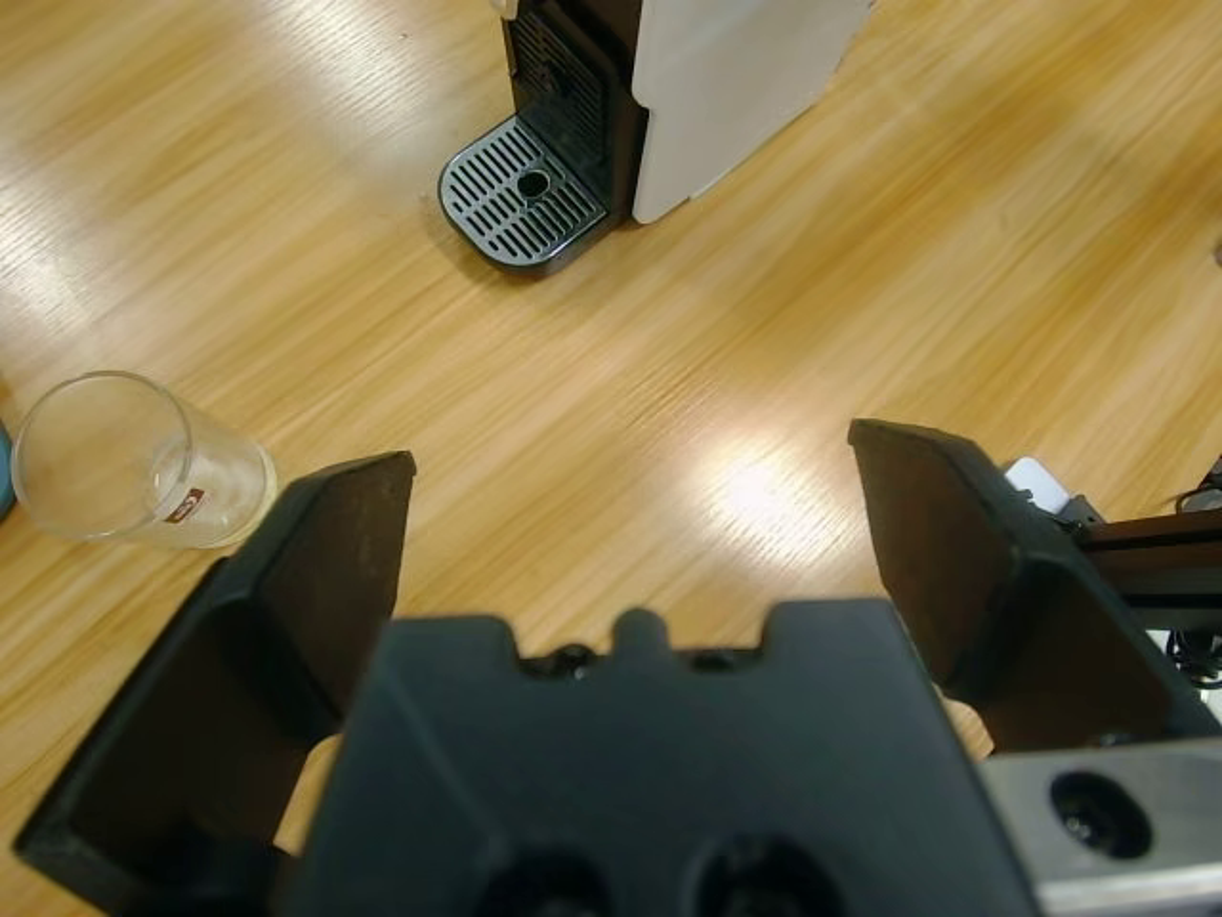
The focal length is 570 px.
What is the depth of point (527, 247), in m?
0.330
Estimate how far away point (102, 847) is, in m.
0.052
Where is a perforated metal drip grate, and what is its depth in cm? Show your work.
Location: (510, 195)
Opposite edges: (467, 149), (561, 249)
Size in pixels = √((561 − 467)² + (249 − 149)²) = 137 px
Real size ≈ 8.2 cm
Distance from the camera = focal length × real size / size in pixels = 570 × 8.2 / 137 = 34.1 cm
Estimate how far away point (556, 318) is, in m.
0.351
